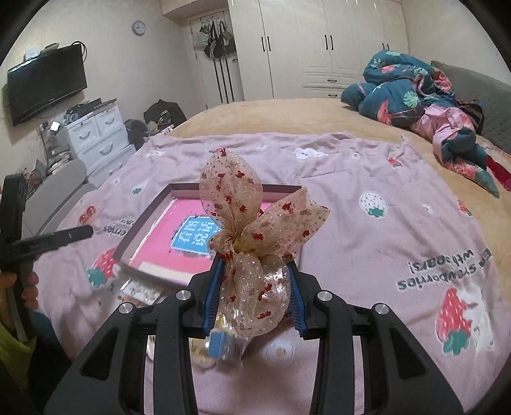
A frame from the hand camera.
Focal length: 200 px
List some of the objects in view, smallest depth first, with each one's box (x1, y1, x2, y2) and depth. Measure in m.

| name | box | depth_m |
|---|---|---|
| pink open box | [113, 184, 300, 285] | 0.327 |
| black bag | [124, 119, 148, 151] | 1.496 |
| black bag | [143, 99, 187, 127] | 1.900 |
| black bag | [204, 22, 225, 59] | 2.323 |

